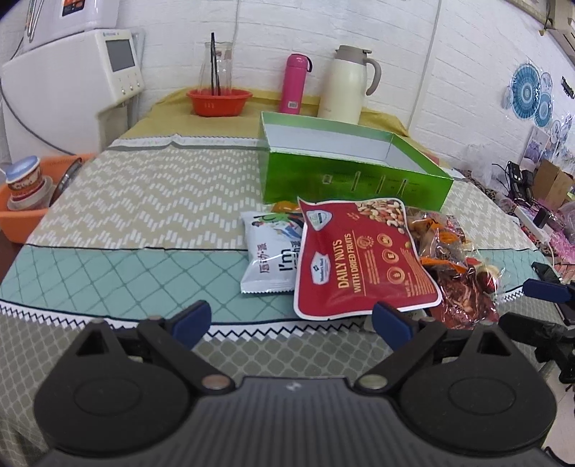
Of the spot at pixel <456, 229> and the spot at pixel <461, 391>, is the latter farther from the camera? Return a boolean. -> false
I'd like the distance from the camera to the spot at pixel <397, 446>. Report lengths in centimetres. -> Roughly 4 cm.
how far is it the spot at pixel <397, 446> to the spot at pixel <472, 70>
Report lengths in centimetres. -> It comes to 124 cm.
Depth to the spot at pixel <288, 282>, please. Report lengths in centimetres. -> Somewhere near 22 cm.
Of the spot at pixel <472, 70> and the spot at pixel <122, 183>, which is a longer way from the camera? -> My answer is the spot at pixel <472, 70>.
